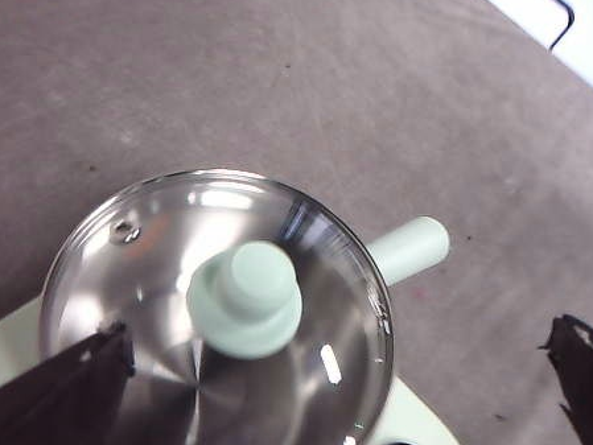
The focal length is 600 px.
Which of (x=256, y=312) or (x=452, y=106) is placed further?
(x=452, y=106)

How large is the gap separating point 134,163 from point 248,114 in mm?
118

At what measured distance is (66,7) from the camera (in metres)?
0.539

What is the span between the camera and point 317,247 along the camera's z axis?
1.025 feet

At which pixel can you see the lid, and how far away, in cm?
(221,332), 24.8 cm

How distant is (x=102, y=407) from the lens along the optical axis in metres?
0.115

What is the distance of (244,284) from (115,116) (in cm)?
30.4

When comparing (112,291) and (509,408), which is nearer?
(112,291)

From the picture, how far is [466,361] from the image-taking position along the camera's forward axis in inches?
18.64

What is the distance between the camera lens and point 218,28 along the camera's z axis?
590 millimetres

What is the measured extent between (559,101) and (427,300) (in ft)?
1.246

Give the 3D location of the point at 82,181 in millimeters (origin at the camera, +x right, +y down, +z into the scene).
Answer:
(-155, -30, 452)

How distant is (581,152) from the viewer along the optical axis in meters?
0.675

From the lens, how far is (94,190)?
451 millimetres

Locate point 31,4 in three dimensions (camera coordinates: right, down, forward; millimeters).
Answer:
(-227, -187, 527)

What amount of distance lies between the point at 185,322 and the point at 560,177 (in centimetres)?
51.2

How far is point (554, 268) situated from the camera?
0.560 m
